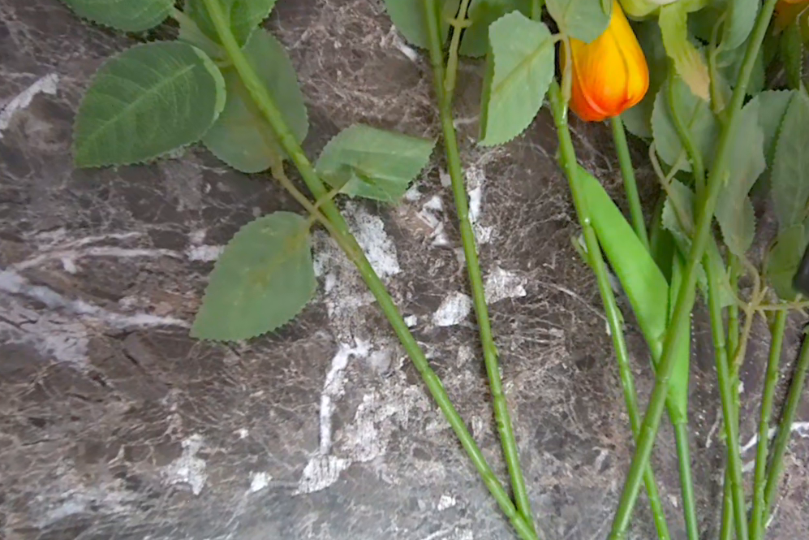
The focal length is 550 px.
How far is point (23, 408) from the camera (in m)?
0.173
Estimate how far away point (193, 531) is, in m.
0.190
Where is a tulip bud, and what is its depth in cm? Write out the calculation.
Pixel: (607, 63)
Edge pixels: (571, 80), (640, 46)
Span in pixels = √((640 - 571)² + (80 - 46)²) = 77 px
Real span ≈ 3.1 cm
Distance from the camera = focal length · real span / span in pixels = 550 · 3.1 / 77 = 22.1 cm
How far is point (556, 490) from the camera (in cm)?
24.0
